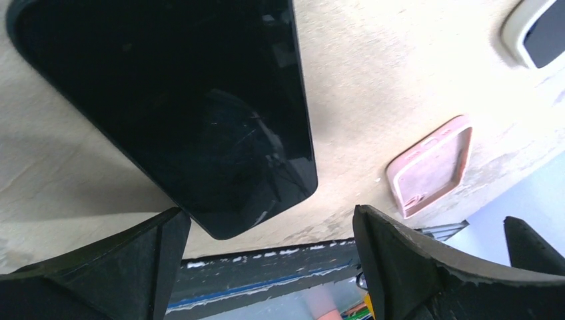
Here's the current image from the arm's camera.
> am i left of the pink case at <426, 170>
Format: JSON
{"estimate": true}
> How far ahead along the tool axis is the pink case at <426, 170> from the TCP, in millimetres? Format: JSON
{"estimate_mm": 97}
